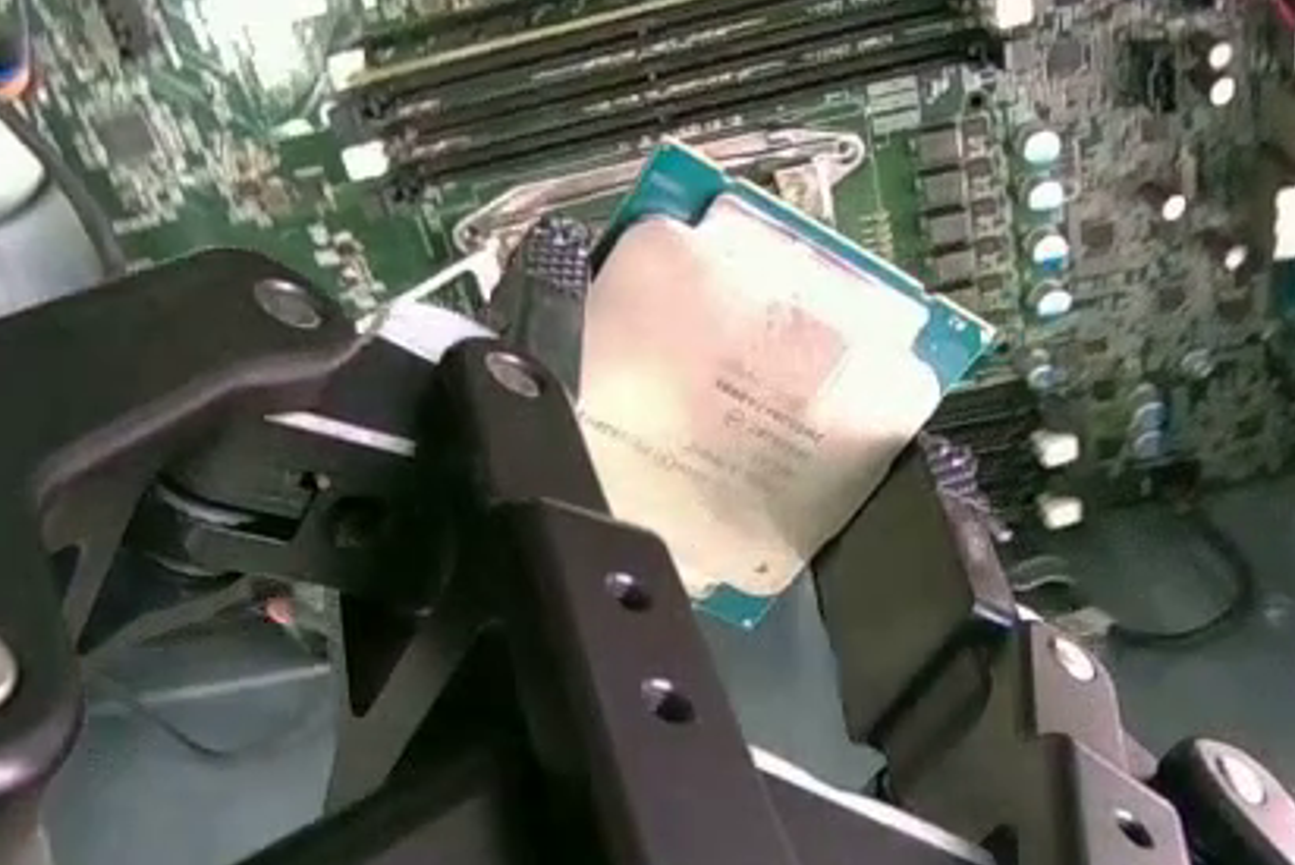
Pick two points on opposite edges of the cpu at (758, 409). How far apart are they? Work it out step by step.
True size ≈ 4.1 cm
Opposite edges: (586, 307), (877, 481)
Apparent size = √((877 − 586)² + (481 − 307)²) = 339 px
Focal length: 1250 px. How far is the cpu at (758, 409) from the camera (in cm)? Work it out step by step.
Depth = focal length × true size ÷ apparent size = 1250 × 4.1 ÷ 339 = 15.1 cm
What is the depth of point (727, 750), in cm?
7.8
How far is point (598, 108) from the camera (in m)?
0.294
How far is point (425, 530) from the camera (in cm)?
10.7
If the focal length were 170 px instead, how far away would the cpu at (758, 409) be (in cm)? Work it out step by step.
Depth = focal length × true size ÷ apparent size = 170 × 4.1 ÷ 339 = 2.1 cm
